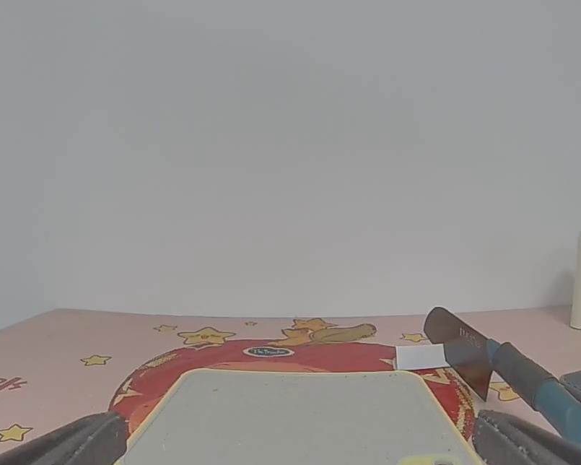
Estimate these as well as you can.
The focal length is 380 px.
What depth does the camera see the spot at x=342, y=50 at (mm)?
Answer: 654 millimetres.
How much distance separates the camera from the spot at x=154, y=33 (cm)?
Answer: 65.0 centimetres.
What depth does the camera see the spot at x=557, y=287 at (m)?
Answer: 0.663 metres.
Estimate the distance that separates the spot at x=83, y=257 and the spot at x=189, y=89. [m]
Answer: 0.373 metres.
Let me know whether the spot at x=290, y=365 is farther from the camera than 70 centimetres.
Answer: No.
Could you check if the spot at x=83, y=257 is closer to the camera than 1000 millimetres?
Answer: Yes.
